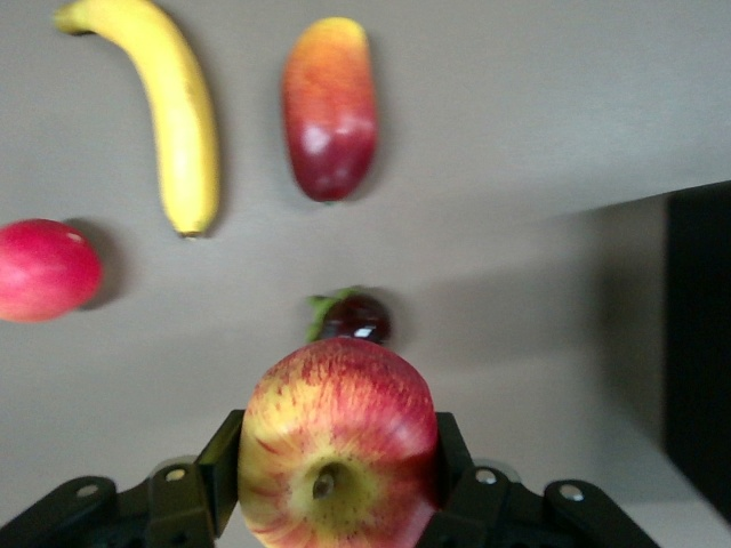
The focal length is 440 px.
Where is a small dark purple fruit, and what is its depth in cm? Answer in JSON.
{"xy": [354, 314], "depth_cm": 31.2}
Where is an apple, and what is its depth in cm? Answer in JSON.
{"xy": [338, 448], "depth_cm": 12.7}
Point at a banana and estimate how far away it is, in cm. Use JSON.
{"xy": [135, 25], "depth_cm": 30.1}
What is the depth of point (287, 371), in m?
0.140
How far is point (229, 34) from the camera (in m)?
0.331
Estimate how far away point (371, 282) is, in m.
0.355
